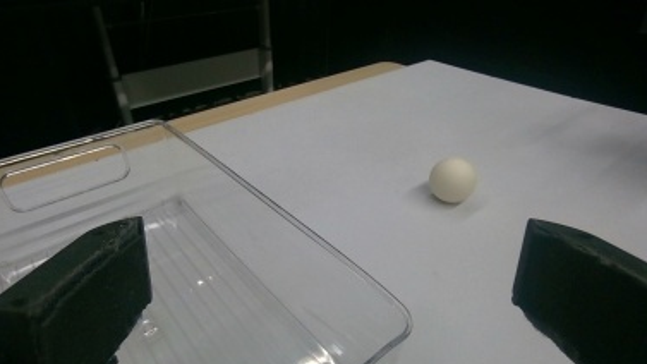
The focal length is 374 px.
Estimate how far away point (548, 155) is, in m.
0.418
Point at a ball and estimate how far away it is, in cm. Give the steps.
Pixel: (452, 181)
Edge pixels: (434, 198), (469, 164)
Size in pixels = √((469 - 434)² + (198 - 164)²) = 49 px
Physical size ≈ 4.1 cm
Depth = focal length × physical size / size in pixels = 374 × 4.1 / 49 = 31.3 cm
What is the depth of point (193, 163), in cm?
28.9
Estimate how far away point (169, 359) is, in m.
0.220
